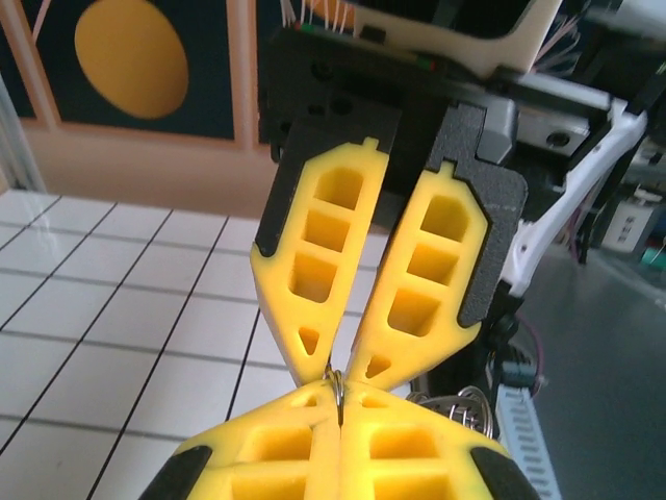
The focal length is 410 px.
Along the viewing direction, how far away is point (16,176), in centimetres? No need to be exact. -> 76
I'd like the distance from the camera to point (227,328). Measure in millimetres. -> 526
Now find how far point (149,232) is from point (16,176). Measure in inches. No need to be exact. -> 13
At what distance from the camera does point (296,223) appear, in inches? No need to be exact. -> 4
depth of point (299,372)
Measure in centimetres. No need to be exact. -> 10
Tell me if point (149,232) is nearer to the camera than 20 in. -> no
